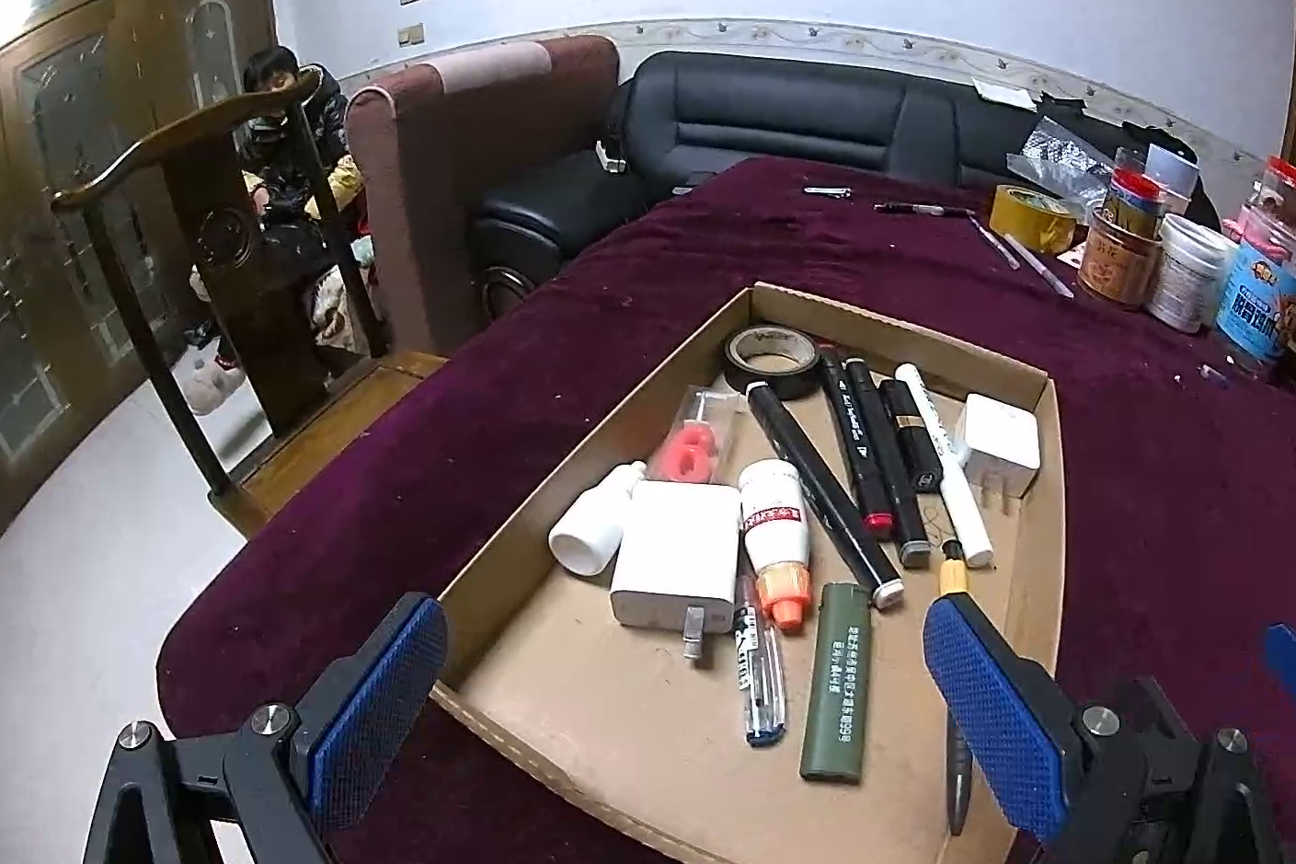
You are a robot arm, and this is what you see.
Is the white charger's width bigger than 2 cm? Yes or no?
Yes

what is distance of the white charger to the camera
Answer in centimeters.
~21 cm

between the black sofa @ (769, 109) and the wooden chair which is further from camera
The black sofa

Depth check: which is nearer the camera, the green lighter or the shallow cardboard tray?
The green lighter

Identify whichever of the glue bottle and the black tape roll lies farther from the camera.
The black tape roll

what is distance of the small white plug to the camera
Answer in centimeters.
~26 cm

